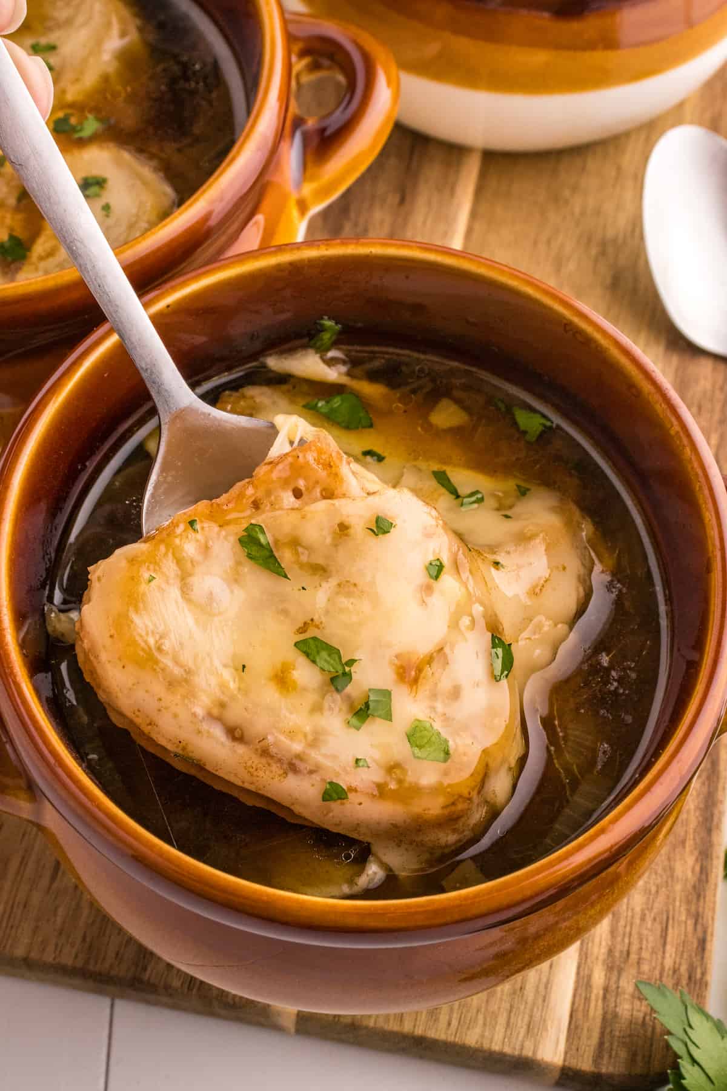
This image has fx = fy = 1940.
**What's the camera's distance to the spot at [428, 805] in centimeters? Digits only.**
30.0

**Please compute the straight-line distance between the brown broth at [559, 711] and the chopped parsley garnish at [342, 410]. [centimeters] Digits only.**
6.8

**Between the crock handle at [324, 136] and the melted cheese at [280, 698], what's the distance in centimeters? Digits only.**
12.7

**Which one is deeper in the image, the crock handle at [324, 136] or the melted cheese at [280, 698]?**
crock handle

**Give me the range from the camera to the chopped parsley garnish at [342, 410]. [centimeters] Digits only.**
34.9

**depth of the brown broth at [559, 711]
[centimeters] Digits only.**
32.6

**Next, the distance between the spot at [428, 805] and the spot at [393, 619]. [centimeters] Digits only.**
2.9

